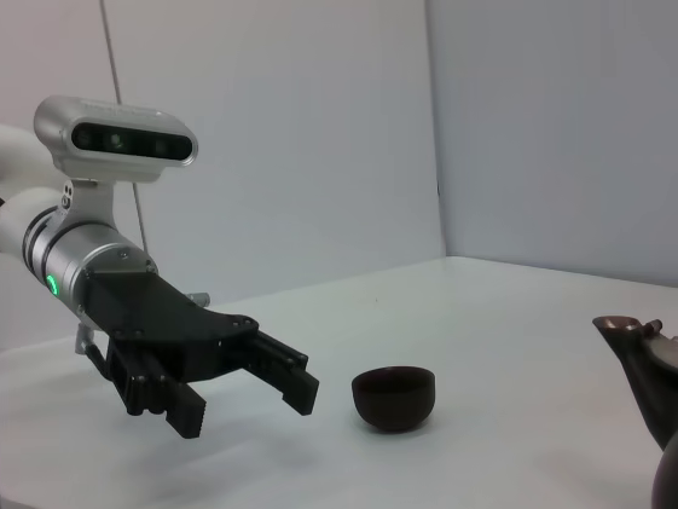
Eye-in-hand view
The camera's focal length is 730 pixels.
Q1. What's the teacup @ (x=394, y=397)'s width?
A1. 4.9 cm

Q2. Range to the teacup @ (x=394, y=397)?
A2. 43.5 cm

